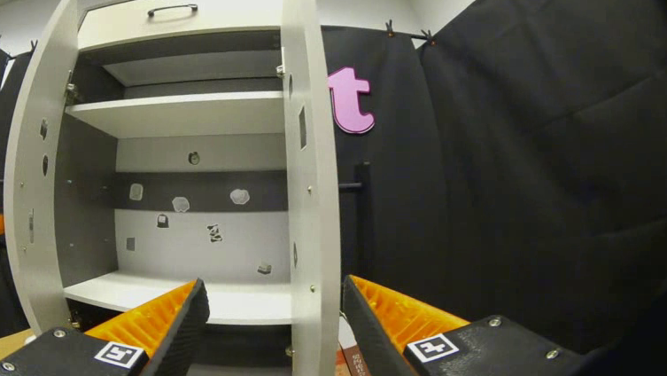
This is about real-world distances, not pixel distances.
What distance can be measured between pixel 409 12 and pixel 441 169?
5.657ft

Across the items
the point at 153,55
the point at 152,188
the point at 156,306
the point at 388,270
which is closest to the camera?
the point at 156,306

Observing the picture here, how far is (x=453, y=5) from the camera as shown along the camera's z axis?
1.378 m

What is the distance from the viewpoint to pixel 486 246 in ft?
2.833

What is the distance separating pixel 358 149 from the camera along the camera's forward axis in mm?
1004

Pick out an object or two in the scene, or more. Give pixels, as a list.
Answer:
- booth wall [543, 161]

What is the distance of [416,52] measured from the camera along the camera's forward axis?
44.35 inches

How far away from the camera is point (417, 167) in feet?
3.401

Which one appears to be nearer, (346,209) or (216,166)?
(216,166)

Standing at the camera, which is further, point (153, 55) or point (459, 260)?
point (459, 260)

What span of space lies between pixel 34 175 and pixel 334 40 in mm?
1167

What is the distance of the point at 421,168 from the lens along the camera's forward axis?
1.039m

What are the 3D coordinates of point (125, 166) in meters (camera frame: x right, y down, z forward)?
(-0.576, -0.052, 0.633)

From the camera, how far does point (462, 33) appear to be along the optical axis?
895 mm

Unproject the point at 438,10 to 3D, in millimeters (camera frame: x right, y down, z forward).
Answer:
(843, -1344, 1535)

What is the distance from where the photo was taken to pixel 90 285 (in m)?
0.433

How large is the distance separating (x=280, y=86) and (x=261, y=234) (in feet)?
1.519

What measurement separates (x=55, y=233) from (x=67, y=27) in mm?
481
